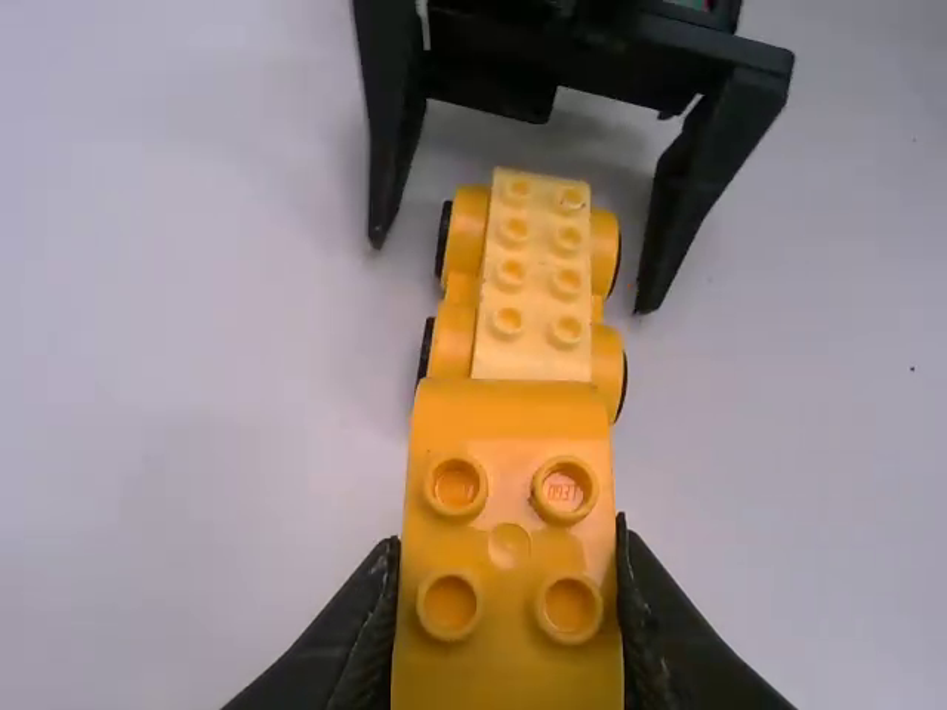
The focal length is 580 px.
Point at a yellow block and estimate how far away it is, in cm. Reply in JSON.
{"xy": [508, 621], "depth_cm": 8.2}
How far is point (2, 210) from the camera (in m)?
0.192
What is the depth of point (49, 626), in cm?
14.0
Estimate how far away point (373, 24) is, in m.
0.168
